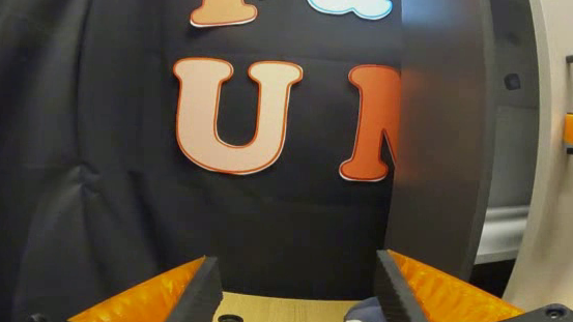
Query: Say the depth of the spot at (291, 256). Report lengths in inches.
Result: 32.1 in
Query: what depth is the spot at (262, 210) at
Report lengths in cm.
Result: 80.3 cm
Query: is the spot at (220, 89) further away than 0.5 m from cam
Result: yes
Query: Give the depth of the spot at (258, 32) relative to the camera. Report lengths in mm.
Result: 770 mm
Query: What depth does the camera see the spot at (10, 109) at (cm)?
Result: 53.0 cm
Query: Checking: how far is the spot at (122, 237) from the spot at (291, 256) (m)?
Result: 0.466 m
